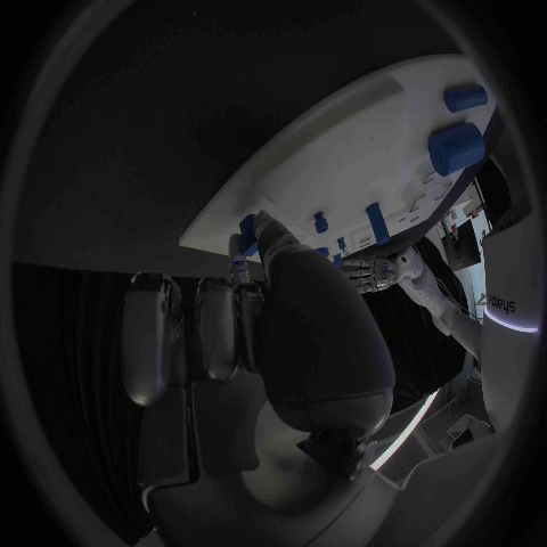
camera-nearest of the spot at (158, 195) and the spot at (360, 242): The spot at (158, 195).
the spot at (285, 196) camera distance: 11.4 cm.
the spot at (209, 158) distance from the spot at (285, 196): 6.2 cm.
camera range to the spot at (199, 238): 16.3 cm.
